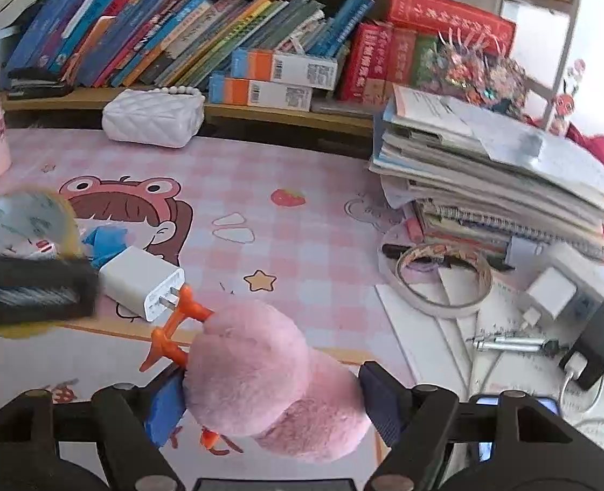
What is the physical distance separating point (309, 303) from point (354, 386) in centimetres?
18.8

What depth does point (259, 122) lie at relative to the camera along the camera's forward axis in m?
0.556

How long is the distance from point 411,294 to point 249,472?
0.193 meters

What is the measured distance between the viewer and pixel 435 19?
0.528 meters

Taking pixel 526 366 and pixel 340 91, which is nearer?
pixel 526 366

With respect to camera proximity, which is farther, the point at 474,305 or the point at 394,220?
the point at 394,220

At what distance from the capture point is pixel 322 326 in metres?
0.293

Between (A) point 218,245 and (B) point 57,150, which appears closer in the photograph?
(A) point 218,245

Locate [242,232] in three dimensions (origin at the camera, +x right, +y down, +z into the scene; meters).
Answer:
(-0.055, -0.013, 0.372)

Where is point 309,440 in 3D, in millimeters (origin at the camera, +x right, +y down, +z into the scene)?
(3, 59, 113)

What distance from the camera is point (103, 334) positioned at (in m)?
0.253

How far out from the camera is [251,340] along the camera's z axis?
11.4 cm

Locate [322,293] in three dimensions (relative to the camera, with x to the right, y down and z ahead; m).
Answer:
(0.016, 0.038, 0.321)

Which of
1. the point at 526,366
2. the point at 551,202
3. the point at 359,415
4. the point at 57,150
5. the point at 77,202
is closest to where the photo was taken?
the point at 359,415

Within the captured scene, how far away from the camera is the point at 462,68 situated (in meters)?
0.500

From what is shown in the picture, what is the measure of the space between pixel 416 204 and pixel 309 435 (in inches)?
13.01

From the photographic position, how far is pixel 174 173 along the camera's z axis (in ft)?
1.463

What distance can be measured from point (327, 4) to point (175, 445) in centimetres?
60.7

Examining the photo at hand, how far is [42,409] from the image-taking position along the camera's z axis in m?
0.068

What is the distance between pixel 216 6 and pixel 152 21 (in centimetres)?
10.1

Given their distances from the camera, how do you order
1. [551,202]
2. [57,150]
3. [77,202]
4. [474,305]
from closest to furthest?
[474,305] < [551,202] < [77,202] < [57,150]

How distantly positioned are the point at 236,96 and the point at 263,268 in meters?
0.316

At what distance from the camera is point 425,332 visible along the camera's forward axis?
0.986ft
